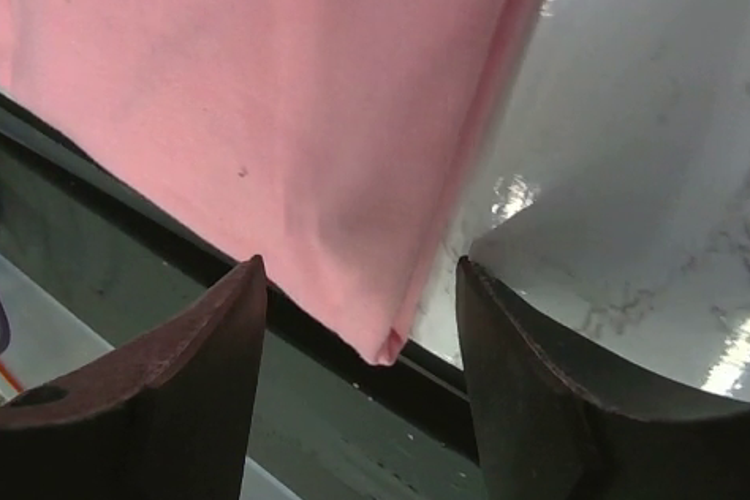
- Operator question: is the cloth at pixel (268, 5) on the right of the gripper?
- No.
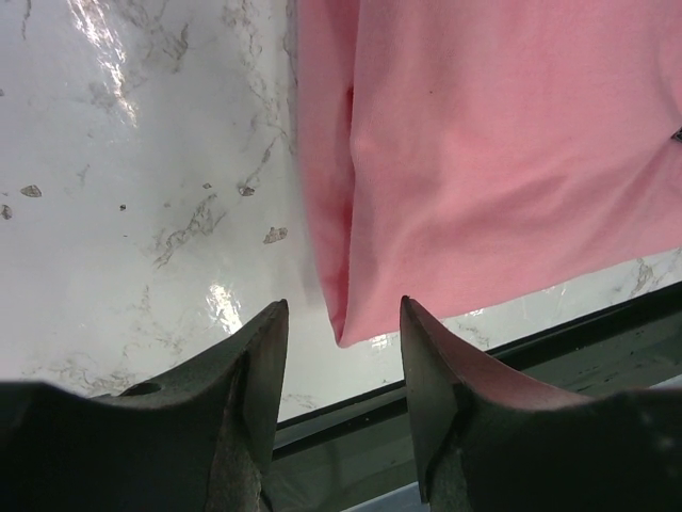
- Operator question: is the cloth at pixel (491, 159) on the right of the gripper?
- Yes.
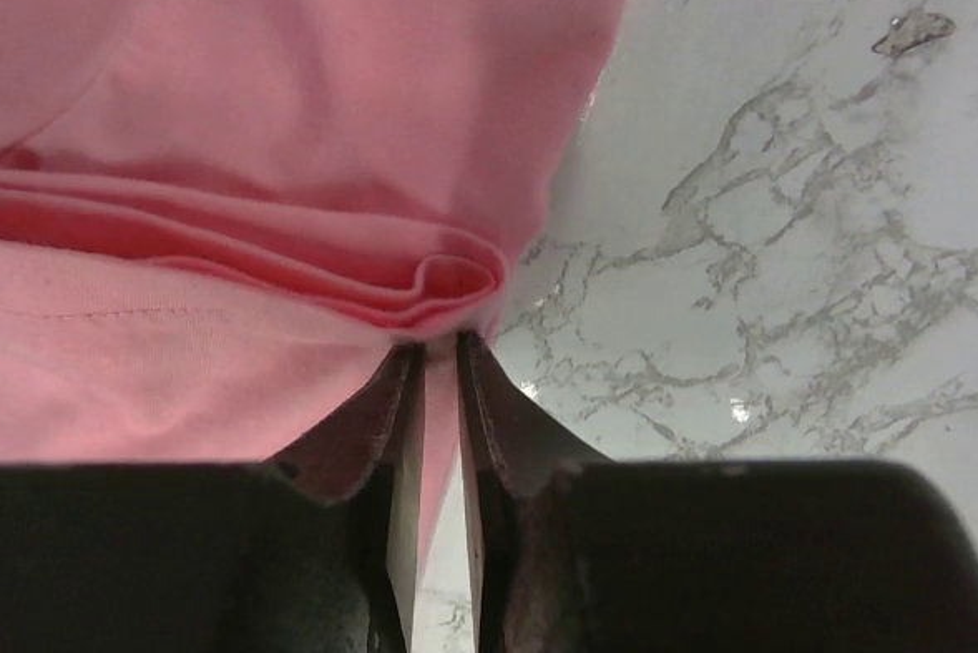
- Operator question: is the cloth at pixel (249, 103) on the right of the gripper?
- No.
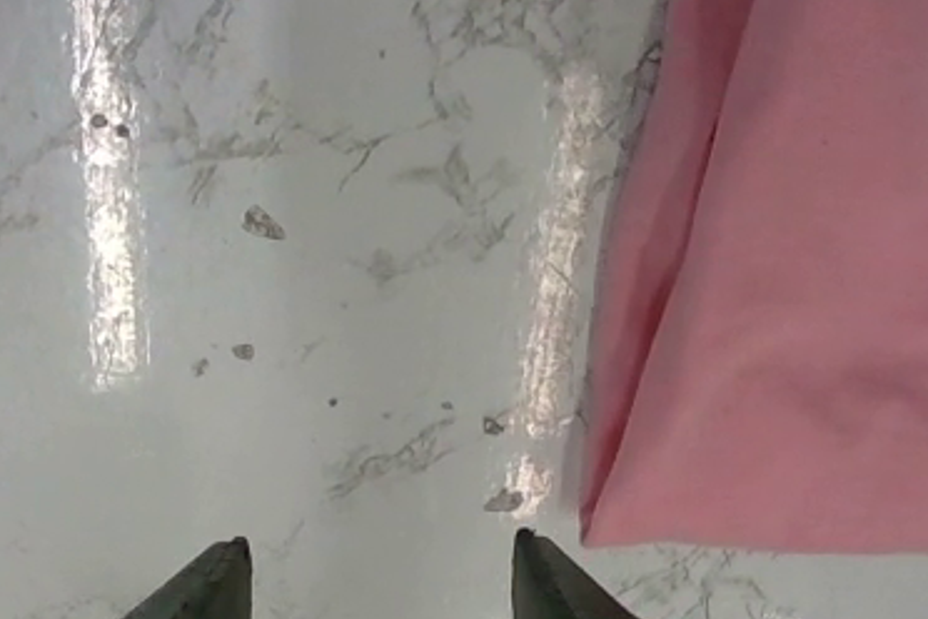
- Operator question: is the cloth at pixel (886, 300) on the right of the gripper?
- Yes.
